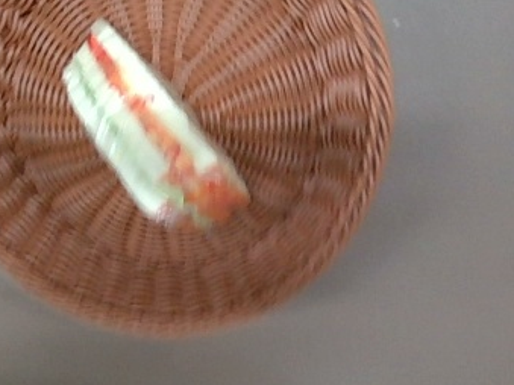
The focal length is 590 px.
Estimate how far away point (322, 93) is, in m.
0.398
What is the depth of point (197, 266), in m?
0.441
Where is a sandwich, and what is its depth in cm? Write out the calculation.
Position in the image: (153, 147)
Edges: (108, 164), (182, 103)
Apparent span = sqrt((182 - 108)^2 + (164 - 103)^2) = 96 px
Real span: about 5.3 cm
Depth = focal length * real span / apparent span = 590 * 5.3 / 96 = 32.6 cm
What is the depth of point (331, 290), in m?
0.464
